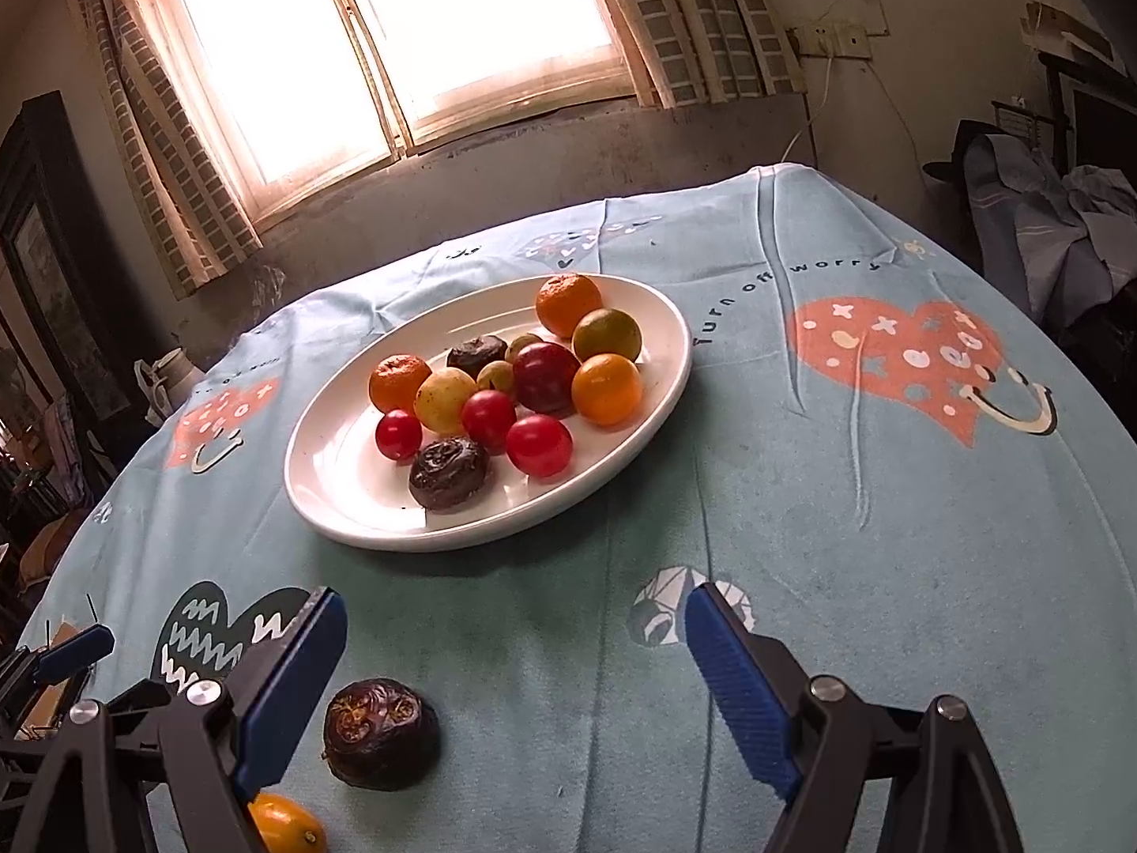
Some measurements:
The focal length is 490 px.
direction to move the smooth orange fruit seen at <606, 388> to reach the white plate seen at <343, 485>, left or right: left
If the white plate seen at <343, 485> were picked up and set down at the small red tomato seen at <540, 446>, it would have traveled across the image to the right.
